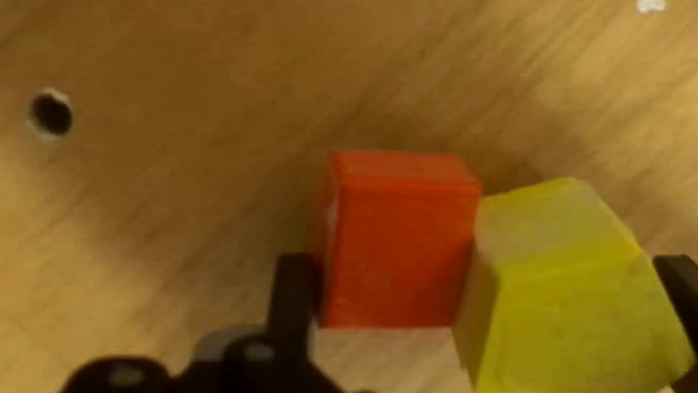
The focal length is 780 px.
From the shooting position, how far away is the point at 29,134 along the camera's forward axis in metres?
0.16

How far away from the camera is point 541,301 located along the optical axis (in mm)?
135

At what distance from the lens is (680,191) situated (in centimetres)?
17.8

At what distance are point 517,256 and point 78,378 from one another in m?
0.08

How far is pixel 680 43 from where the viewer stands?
0.17m

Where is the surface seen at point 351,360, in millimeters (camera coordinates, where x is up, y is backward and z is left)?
(-39, -181, 0)

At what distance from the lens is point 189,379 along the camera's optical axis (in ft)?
0.39

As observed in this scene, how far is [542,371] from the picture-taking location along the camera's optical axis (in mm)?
138

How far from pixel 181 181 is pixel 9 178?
0.04 metres

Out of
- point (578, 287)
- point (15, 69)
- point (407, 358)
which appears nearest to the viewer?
point (578, 287)

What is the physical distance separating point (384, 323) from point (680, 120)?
8.2 centimetres

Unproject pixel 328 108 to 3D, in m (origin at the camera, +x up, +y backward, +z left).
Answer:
(0.019, -0.168, 0.004)

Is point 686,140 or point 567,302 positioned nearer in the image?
point 567,302

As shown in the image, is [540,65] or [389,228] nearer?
[389,228]

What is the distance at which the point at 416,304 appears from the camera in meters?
0.15

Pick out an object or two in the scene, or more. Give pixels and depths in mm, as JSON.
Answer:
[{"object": "red block", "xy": [401, 252], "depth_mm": 147}, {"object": "yellow block", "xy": [572, 312], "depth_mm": 135}]

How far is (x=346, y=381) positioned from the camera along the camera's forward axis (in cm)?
18.2

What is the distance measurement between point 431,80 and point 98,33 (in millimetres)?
70
